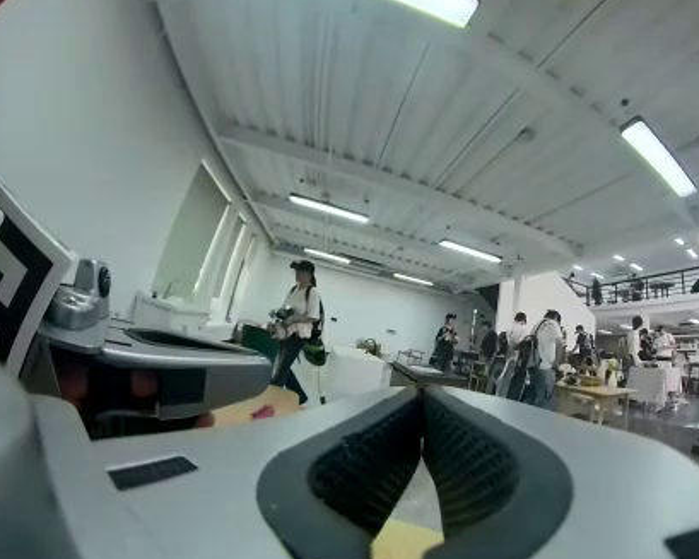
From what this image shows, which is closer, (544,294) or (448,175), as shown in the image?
(448,175)

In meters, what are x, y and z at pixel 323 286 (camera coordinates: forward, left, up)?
(5.699, 0.549, -0.148)

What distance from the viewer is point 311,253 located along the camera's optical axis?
5.938 metres

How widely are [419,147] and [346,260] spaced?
3.344 m

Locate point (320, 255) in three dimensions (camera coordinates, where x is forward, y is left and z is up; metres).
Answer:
(5.866, 0.647, 0.522)

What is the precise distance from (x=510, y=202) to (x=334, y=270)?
3812 mm

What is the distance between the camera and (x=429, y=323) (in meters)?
5.513

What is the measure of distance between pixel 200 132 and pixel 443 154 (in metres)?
3.232

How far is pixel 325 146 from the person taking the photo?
3.149 meters

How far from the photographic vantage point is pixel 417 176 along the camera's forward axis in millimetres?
3164

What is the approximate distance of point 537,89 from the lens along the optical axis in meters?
1.277

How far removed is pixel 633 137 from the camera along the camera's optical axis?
0.980 meters

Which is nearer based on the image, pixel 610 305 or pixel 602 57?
pixel 602 57

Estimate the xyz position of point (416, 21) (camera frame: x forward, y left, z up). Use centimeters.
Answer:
(124.9, -32.8, 174.2)

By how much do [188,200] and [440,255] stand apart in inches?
182.29

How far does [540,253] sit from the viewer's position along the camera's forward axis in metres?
3.803

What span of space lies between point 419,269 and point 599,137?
4.319 metres

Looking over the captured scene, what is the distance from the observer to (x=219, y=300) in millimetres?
5760

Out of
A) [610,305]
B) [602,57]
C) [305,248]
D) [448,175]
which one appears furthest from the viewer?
[305,248]

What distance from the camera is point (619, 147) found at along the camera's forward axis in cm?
130.7

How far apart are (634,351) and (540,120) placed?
3919 mm

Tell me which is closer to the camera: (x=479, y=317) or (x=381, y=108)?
(x=381, y=108)

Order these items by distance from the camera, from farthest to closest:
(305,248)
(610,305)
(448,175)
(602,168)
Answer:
(305,248) → (610,305) → (448,175) → (602,168)
